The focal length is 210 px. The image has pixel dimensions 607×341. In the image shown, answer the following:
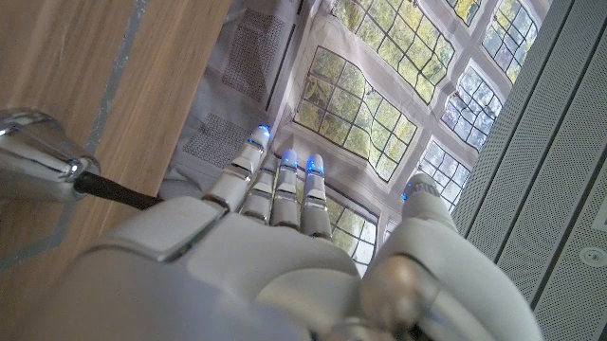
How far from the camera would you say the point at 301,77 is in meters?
0.495

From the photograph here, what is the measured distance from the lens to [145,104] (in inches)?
12.30

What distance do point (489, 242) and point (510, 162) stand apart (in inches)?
18.04

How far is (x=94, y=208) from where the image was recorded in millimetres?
293

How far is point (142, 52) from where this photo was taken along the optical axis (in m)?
0.265

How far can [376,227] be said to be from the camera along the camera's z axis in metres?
0.576

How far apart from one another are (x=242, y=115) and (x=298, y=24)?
228 mm

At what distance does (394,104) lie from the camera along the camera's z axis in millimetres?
545

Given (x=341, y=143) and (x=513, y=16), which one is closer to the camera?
(x=341, y=143)

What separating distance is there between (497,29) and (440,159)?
37.8 cm

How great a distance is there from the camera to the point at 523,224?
3.559ft

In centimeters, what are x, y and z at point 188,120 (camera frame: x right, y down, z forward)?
(-27.9, -12.4, 49.4)

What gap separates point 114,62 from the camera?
229 millimetres

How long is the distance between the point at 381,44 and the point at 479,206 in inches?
50.42

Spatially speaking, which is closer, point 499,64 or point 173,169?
point 173,169

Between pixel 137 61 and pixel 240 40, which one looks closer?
pixel 137 61

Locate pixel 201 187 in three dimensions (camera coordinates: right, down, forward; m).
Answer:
(-0.259, 0.021, 0.516)

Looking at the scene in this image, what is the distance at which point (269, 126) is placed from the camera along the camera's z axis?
1.680ft

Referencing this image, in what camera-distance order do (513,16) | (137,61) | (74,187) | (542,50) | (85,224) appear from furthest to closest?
(542,50) > (513,16) > (85,224) > (137,61) > (74,187)

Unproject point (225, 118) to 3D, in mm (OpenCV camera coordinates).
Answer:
(-200, -133, 514)

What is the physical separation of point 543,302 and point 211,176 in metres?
1.442

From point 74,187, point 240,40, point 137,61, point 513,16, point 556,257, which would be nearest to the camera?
point 74,187

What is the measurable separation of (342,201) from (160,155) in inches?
15.87
